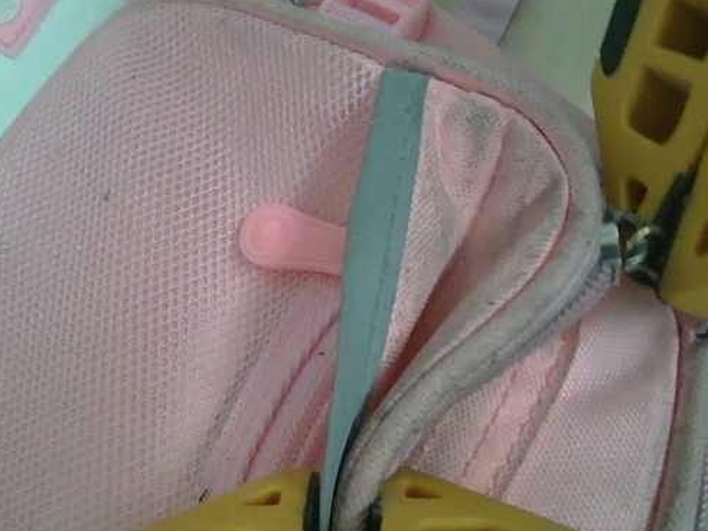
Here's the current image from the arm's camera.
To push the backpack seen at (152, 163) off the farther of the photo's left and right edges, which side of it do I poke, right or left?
Left.
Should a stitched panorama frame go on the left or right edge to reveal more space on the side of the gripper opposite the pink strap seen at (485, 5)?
Left.
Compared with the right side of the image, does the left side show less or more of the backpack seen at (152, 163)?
More.
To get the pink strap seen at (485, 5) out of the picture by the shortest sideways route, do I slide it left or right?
Right.
